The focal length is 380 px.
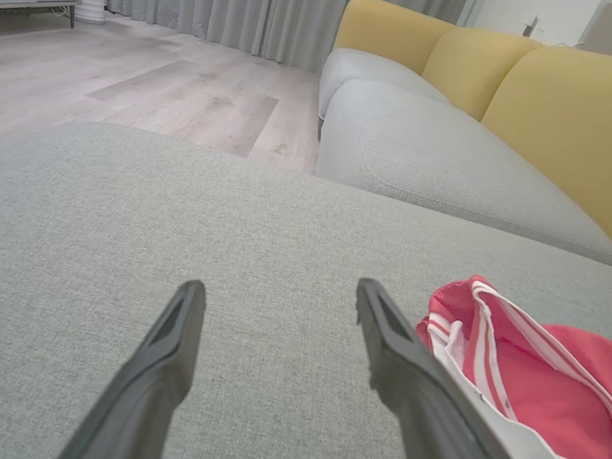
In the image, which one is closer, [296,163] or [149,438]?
[149,438]

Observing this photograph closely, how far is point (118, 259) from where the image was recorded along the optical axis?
26.3 cm

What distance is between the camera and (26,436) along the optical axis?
0.529 feet

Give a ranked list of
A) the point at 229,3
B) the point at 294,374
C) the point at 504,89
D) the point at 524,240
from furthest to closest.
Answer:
the point at 229,3
the point at 504,89
the point at 524,240
the point at 294,374

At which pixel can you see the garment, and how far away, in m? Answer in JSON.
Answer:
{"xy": [567, 385], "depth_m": 0.235}

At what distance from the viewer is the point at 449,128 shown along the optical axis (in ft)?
3.639

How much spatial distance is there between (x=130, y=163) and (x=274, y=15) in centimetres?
358.5

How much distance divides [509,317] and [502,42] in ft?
6.164

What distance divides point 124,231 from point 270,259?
0.117 meters

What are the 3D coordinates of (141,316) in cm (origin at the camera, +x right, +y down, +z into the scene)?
(-10.3, 5.4, 22.9)

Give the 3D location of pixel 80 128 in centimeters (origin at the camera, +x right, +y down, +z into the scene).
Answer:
(-27.4, -12.4, 45.3)

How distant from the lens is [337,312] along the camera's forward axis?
0.919 ft

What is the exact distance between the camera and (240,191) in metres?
0.397

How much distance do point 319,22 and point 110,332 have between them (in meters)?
3.791

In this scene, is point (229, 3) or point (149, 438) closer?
point (149, 438)

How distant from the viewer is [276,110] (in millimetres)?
2197

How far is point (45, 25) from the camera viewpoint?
238.6 cm

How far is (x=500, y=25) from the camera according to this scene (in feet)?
8.335
